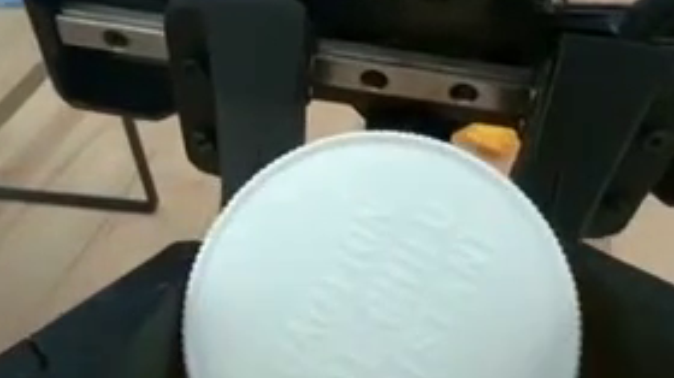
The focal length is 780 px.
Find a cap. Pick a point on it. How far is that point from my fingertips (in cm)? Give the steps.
Where the fingertips would meet: pixel (373, 276), depth ~ 11.0 cm
Cap: pixel (383, 331), depth ~ 8.5 cm
Forward = object depth - fingertip depth = 8.5 - 11.0 = -2.5 cm
Right of the fingertips ~ -0.1 cm
Down from the fingertips ~ 0.2 cm
Straight-line distance = sqrt(forward**2 + right**2 + down**2) = sqrt((-2.5)**2 + (-0.1)**2 + 0.2**2) = 2.5 cm
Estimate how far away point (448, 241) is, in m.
0.088
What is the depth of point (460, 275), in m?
0.087
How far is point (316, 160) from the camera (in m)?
0.092
